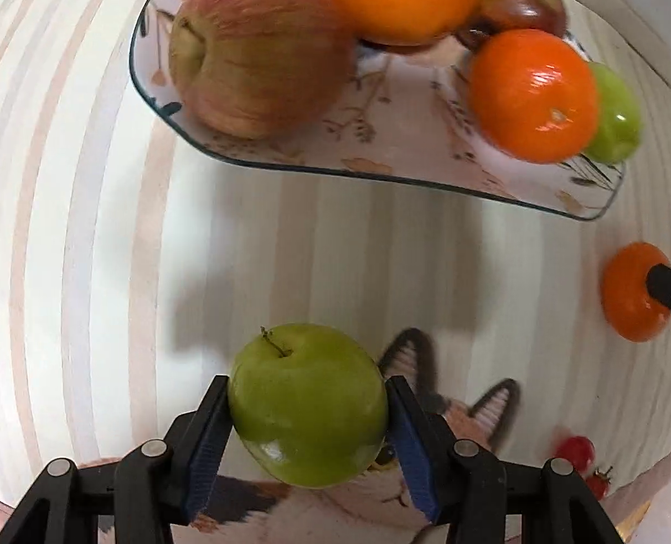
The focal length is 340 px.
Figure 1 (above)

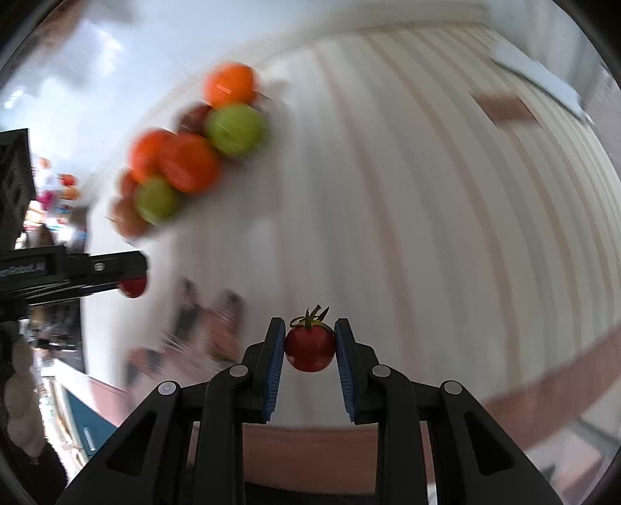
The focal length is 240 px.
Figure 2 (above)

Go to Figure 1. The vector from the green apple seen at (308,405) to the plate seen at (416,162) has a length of 4.0 inches.
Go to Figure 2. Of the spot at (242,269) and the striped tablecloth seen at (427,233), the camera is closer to the striped tablecloth seen at (427,233).
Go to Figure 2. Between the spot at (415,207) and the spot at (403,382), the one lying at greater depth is the spot at (415,207).
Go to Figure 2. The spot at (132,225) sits 8.9 inches from the camera.
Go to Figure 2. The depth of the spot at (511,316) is 5.0 inches.
